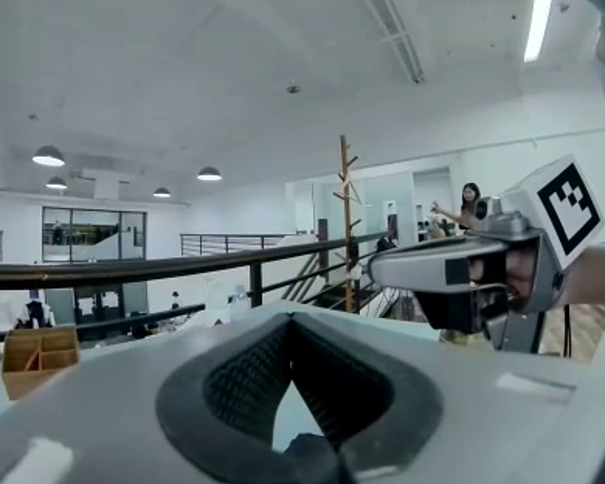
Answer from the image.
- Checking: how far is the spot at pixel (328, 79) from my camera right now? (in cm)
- 322.1cm
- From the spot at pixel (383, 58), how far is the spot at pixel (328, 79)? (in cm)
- 96.1cm
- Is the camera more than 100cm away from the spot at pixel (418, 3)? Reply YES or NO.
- YES
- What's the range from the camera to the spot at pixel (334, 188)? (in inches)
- 199.4in
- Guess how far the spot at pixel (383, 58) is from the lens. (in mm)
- 2813mm
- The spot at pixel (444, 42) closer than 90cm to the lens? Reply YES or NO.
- NO
